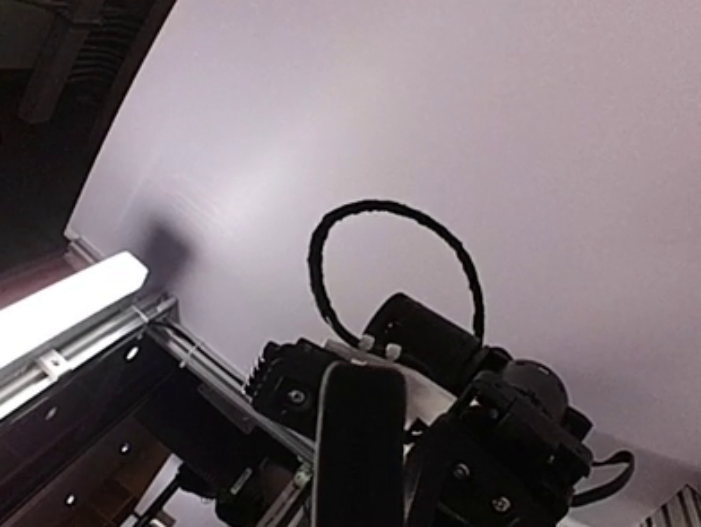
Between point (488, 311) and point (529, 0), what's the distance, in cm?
36.4 centimetres
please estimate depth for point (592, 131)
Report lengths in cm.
63.3 centimetres
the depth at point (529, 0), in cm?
61.0 centimetres
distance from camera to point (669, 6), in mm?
570 millimetres
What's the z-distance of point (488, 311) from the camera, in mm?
721 millimetres
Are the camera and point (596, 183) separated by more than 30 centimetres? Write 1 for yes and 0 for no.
1
